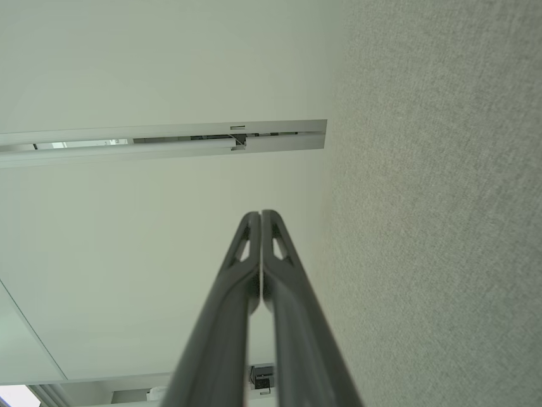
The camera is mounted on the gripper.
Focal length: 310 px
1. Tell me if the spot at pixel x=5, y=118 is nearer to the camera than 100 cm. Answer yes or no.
Yes.
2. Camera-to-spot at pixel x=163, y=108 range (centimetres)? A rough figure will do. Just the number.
62
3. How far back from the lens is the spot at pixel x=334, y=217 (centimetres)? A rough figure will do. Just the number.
40
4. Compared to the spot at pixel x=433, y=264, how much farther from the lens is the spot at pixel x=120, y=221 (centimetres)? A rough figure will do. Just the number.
53
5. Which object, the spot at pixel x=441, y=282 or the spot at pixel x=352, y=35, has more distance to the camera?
spot at pixel x=352, y=35
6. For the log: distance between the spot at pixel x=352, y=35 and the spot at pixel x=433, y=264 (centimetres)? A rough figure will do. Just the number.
24
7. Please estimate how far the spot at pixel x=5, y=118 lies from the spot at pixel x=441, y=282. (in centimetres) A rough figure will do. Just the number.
78
